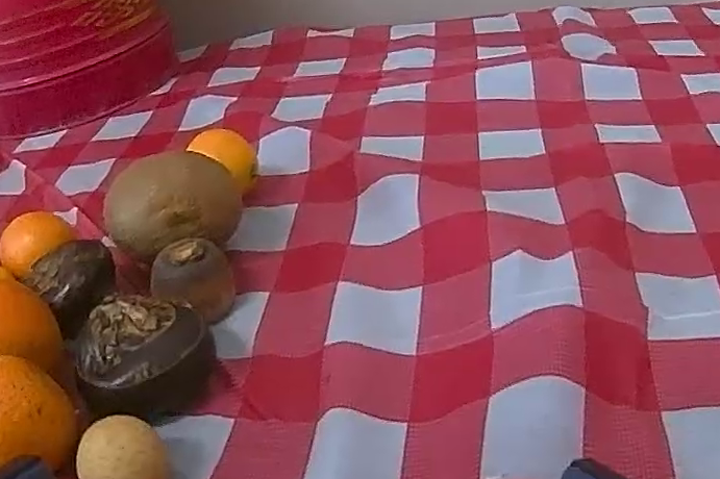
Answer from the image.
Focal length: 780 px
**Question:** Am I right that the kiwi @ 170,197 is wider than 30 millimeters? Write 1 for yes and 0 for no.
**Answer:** 1

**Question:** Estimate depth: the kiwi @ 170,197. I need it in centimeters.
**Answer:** 28.9 centimeters.

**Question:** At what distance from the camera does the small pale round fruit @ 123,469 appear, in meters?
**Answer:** Depth: 0.206 meters.

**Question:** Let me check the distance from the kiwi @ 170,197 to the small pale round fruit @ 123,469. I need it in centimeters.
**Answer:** About 11.7 centimeters.

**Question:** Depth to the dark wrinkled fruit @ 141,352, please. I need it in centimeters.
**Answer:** Around 23.6 centimeters.

